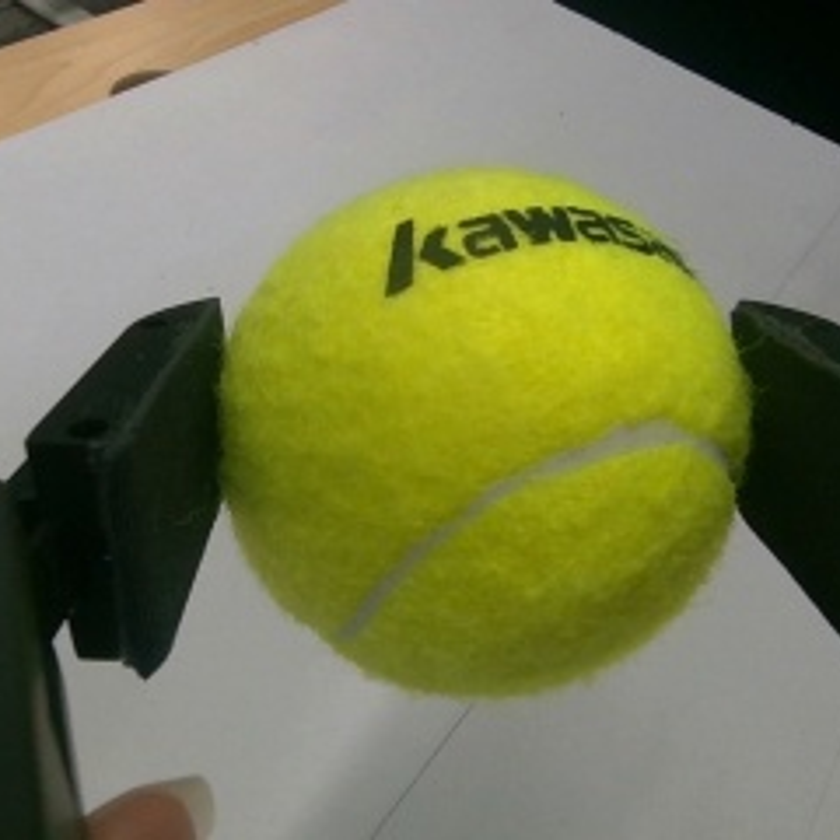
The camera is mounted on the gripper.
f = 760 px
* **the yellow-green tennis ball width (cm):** 6
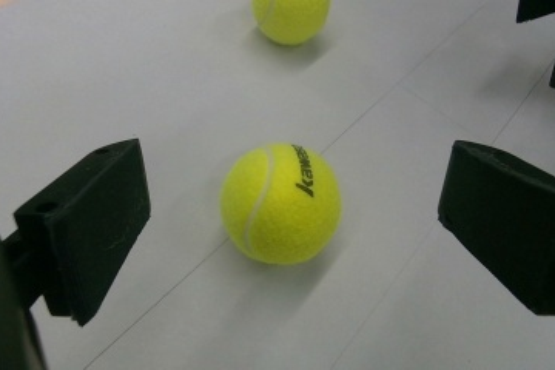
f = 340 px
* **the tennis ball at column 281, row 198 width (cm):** 6
